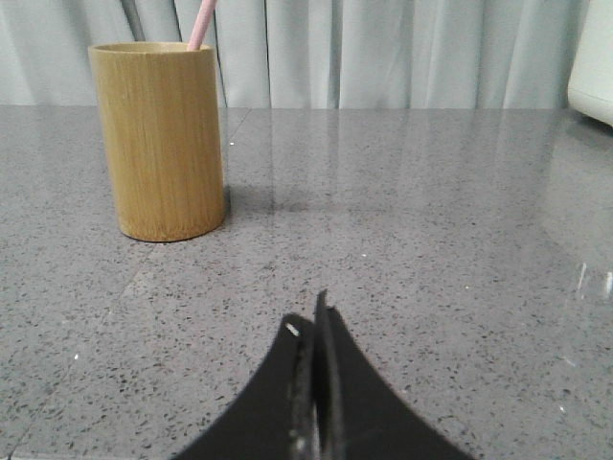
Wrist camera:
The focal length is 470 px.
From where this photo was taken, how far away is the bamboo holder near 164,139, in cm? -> 31
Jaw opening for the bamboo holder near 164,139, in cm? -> 8
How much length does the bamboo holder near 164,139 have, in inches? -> 6
